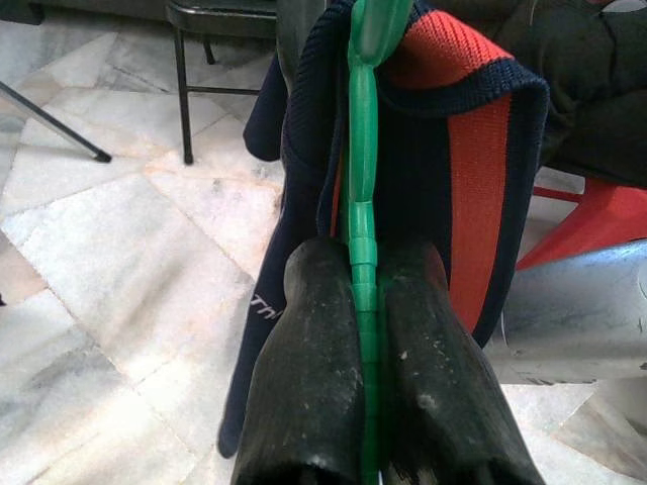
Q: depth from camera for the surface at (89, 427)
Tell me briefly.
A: Approximately 71.2 centimeters.
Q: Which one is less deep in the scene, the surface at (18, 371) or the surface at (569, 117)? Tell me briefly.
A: The surface at (569, 117) is closer to the camera.
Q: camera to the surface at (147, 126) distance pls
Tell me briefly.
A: About 108.8 centimeters.
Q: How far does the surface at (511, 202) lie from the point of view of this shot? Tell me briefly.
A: The surface at (511, 202) sits about 9.8 centimeters away.
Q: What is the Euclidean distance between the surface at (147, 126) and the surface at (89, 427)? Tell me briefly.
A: I get 75.1 centimeters.
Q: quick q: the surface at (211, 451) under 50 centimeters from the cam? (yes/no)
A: no
